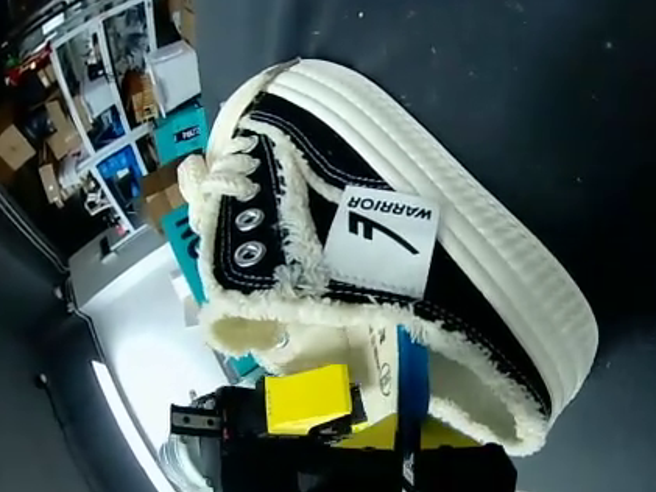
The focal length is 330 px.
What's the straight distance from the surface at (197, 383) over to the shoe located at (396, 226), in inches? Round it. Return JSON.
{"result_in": 122}

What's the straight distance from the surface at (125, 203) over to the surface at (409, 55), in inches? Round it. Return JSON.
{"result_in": 123}

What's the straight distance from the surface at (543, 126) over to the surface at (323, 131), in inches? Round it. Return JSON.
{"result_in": 3}

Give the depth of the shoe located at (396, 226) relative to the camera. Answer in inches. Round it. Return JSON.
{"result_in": 4}

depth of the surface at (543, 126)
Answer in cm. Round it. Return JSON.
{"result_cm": 8}

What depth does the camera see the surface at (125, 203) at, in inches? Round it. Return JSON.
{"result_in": 101}

